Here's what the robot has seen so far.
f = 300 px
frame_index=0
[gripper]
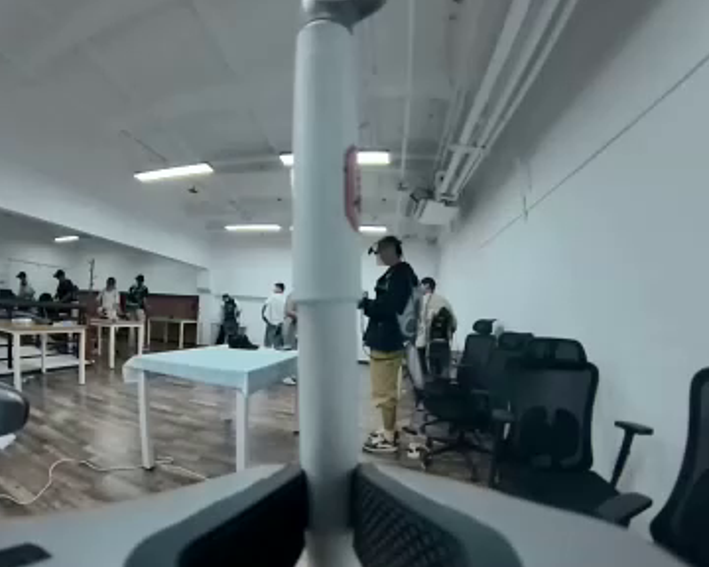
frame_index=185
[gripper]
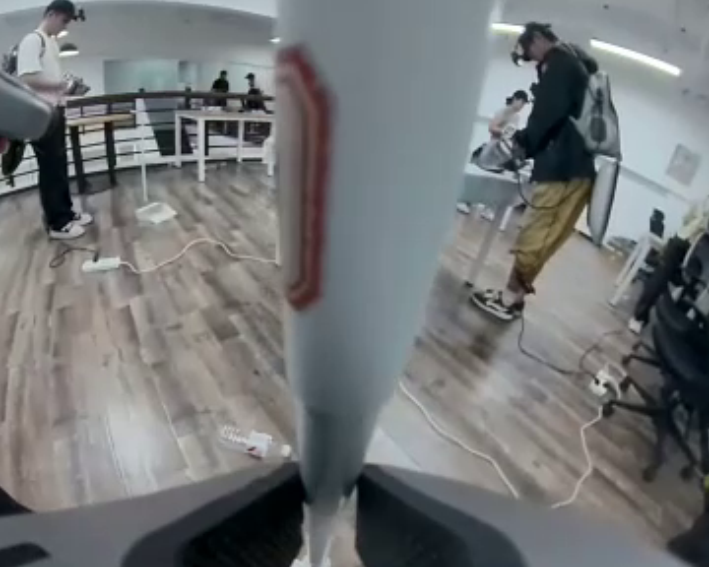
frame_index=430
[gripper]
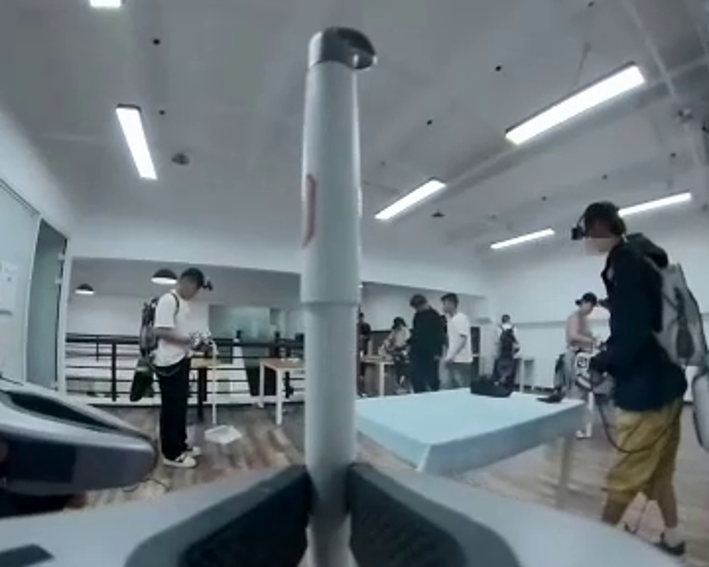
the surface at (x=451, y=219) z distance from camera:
5.54 m
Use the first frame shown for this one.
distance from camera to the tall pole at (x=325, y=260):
0.10 m
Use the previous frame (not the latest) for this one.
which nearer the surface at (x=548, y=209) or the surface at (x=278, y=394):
the surface at (x=278, y=394)
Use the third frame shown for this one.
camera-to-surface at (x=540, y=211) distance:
4.88 m
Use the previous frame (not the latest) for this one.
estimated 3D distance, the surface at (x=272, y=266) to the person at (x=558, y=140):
1.67 m
